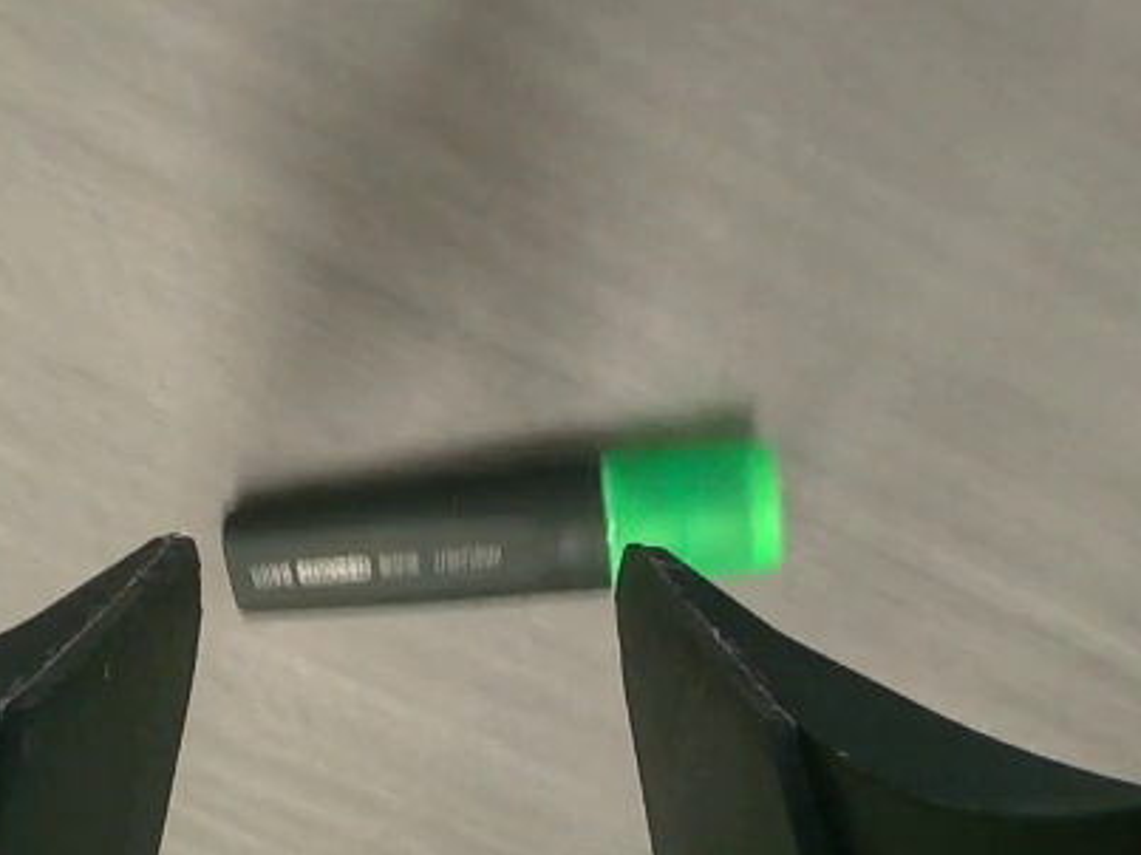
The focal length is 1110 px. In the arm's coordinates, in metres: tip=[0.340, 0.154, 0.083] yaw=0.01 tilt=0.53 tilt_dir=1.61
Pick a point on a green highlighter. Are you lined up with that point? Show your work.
Green highlighter: at (522, 525)
Where the gripper would land: (413, 400)
Gap right in the image ~ 0.021 m
Gap up in the image ~ -0.019 m
Image right, in the arm's axes = (cos(yaw), sin(yaw)) = (cos(0.01), sin(0.01)) = (1.000, 0.010)
Image up, in the arm's axes = (-sin(yaw), cos(yaw)) = (-0.010, 1.000)
Move = gap right * image right + gap up * image up = 0.021 * (1.000, 0.010) + (-0.019) * (-0.010, 1.000) = (0.021, -0.019) m
New position = tip + move = (0.340, 0.154) + (0.021, -0.019) = (0.361, 0.135) m
Distance to move = sqrt(0.021**2 + (-0.019)**2) = 0.028 m
Lined up (within 0.02 m)? 0.028 >= 0.02, so no
